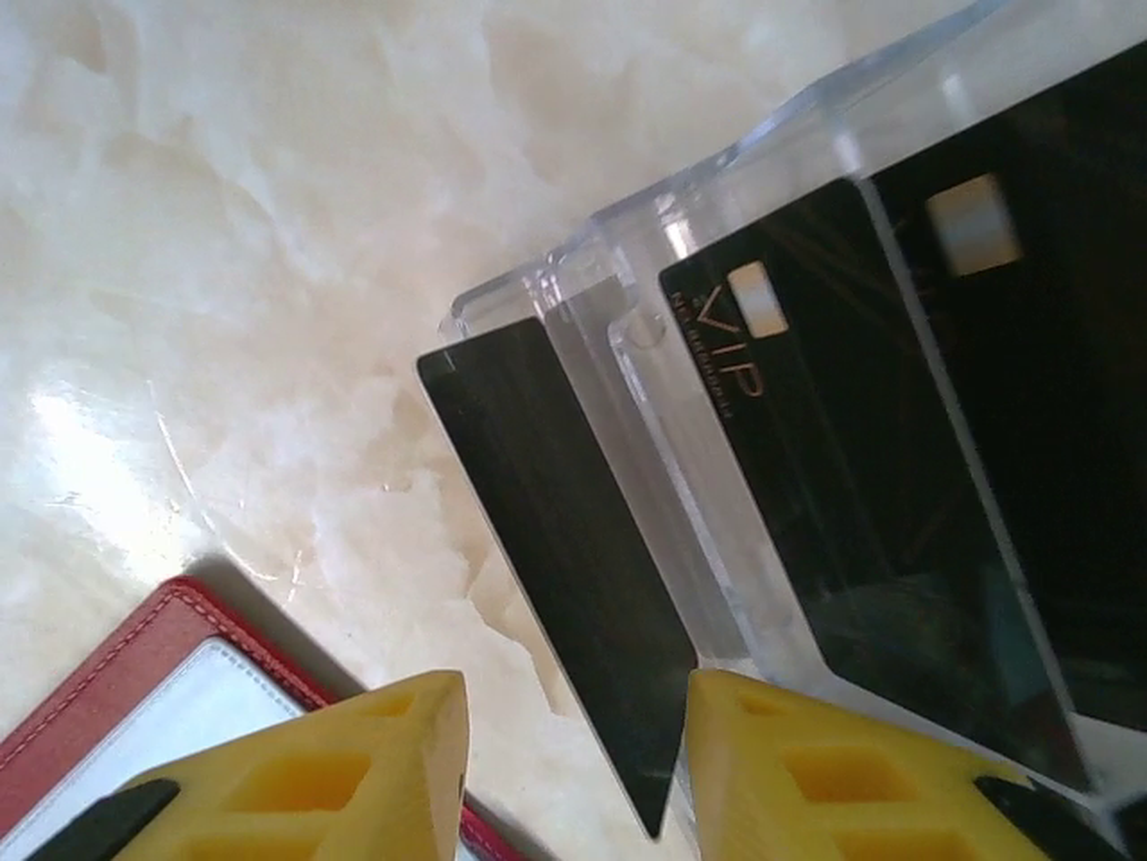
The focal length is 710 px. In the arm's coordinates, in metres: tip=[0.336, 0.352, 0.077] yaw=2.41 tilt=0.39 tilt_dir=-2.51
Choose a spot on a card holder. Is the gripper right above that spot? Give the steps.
Card holder: at (108, 691)
Where the gripper would land: (568, 657)
Gap right in the image ≈ -0.093 m
Gap up in the image ≈ -0.020 m
Image right, in the arm's axes = (cos(yaw), sin(yaw)) = (cos(2.41), sin(2.41)) = (-0.744, 0.668)
Image up, in the arm's axes = (-sin(yaw), cos(yaw)) = (-0.668, -0.744)
Move = gap right · image right + gap up · image up = -0.093 · (-0.744, 0.668) + (-0.020) · (-0.668, -0.744) = (0.083, -0.047) m
Goal = tip + move = (0.336, 0.352) + (0.083, -0.047) = (0.419, 0.305) m
Length of the move = √(0.083² + (-0.047)²) = 0.095 m
Lined up (within 0.02 m)? 0.095 ≥ 0.02, so no
